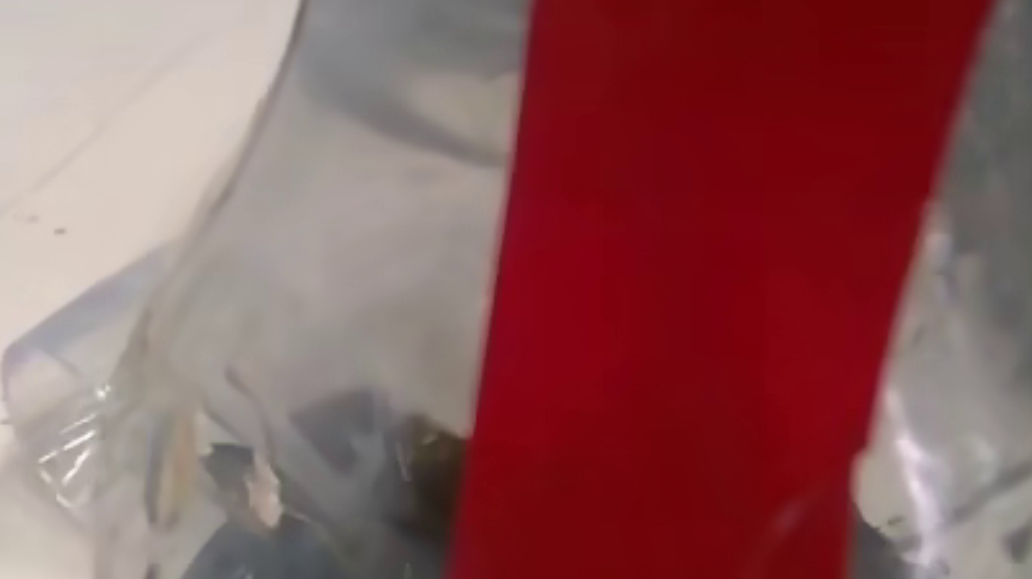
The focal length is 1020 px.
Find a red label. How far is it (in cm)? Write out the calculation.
Position in the image: (693, 395)
Opposite edges: (476, 404), (852, 461)
Apparent size = √((852 - 476)² + (461 - 404)²) = 380 px
True size ≈ 2.1 cm
Depth = focal length × true size / apparent size = 1020 × 2.1 / 380 = 5.6 cm
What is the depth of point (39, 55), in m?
0.488
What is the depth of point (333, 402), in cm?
11.9
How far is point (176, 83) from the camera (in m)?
0.476
